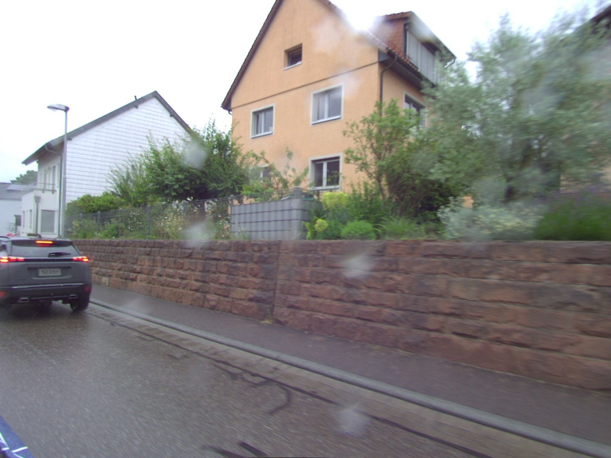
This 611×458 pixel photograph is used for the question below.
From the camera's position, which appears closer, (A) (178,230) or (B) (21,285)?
(B) (21,285)

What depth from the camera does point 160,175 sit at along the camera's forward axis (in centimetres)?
1311

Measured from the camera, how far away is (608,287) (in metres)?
3.88

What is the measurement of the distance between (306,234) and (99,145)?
22041 mm

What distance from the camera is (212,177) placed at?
485 inches

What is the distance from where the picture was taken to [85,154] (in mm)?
23728

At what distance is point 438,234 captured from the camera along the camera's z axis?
21.2ft

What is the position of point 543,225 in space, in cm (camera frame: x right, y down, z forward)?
(305, -4, 501)

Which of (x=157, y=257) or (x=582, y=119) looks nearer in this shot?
(x=582, y=119)

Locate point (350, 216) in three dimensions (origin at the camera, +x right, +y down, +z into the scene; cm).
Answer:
(85, -23, 734)

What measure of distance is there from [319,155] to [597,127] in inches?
465

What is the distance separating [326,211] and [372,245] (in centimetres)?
248

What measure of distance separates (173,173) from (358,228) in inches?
287

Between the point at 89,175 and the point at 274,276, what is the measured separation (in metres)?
22.1

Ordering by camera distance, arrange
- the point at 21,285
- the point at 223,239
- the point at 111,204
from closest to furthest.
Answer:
the point at 21,285 < the point at 223,239 < the point at 111,204

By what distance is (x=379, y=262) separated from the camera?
5.49 m

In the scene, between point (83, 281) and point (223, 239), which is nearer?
point (83, 281)

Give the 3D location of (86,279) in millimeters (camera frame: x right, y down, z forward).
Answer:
(-4118, 933, 7012)

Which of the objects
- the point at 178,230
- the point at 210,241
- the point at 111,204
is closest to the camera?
the point at 210,241

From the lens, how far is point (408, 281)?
16.9ft

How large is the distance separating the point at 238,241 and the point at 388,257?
10.9 feet

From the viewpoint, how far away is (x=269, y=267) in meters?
6.89

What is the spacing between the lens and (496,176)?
5.96 metres
